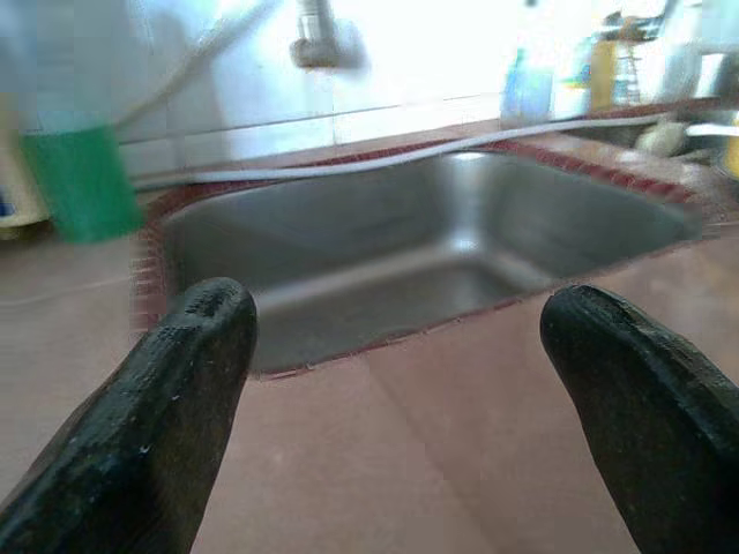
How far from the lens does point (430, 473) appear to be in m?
0.154

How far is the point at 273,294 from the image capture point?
0.541 m

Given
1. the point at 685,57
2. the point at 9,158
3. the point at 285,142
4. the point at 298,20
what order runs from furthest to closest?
the point at 685,57 > the point at 285,142 > the point at 298,20 > the point at 9,158

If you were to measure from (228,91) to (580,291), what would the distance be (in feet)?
1.710

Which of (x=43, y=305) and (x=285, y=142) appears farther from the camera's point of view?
(x=285, y=142)

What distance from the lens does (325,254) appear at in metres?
0.557

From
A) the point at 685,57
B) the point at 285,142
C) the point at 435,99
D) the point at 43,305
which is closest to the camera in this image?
the point at 43,305

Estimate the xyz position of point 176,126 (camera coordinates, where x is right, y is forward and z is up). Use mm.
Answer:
(-218, 514, 170)

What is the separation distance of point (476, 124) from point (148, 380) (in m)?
0.648

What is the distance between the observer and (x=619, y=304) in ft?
0.270

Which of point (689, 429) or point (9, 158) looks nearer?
point (689, 429)

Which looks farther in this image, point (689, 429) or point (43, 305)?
point (43, 305)

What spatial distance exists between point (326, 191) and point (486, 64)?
12.31 inches

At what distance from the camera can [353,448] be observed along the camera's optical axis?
16.6cm

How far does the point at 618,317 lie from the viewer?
78 millimetres

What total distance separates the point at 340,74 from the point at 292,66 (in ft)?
0.195

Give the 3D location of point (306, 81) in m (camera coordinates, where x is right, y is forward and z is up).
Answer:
(-0.078, 0.551, 0.235)

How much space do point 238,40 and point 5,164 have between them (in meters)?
0.278

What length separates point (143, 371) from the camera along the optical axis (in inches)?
2.60

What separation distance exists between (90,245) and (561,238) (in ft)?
1.467

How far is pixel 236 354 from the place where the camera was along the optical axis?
8.9 centimetres

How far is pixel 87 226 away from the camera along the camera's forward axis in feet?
1.151

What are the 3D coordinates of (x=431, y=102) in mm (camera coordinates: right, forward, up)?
(80, 629, 240)
